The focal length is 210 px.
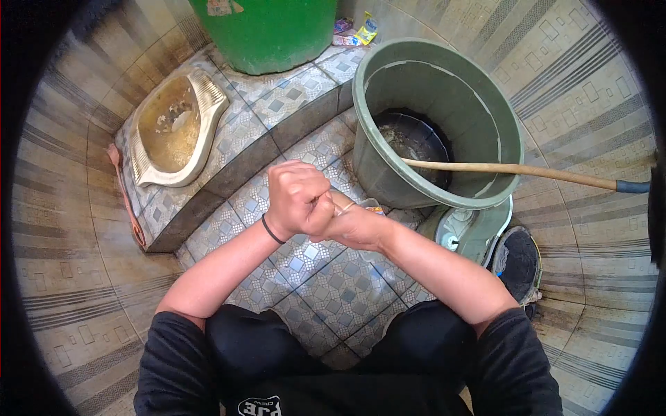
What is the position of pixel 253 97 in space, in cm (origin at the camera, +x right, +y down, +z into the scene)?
(-25.7, -35.3, 53.7)

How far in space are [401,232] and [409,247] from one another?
0.97 inches

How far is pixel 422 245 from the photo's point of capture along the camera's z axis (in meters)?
0.285

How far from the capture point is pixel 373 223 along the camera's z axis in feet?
0.960

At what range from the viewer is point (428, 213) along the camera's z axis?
0.710 metres

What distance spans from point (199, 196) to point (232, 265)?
15.91 inches

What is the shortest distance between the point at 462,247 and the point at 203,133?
904mm

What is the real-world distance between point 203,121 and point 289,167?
1.448 feet

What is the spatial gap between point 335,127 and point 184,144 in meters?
0.547

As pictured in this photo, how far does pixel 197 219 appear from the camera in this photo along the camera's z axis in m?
0.616

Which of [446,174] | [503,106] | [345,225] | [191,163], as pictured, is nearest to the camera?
[345,225]

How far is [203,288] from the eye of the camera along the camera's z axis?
0.777ft

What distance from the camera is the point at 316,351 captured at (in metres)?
0.636

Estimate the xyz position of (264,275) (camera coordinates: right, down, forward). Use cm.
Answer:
(-24.7, 20.1, 66.1)

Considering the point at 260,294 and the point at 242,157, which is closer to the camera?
the point at 242,157

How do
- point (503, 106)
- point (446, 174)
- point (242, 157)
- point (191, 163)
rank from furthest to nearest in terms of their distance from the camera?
point (446, 174) → point (242, 157) → point (191, 163) → point (503, 106)

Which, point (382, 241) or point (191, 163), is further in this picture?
point (191, 163)

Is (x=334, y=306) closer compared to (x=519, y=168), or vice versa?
(x=519, y=168)

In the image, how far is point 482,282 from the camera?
0.239 meters

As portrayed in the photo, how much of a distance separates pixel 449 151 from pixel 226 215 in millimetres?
806

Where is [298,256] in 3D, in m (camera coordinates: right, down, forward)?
(-0.132, 0.137, 0.677)

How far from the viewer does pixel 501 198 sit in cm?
31.7

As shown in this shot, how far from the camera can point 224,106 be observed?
505 mm
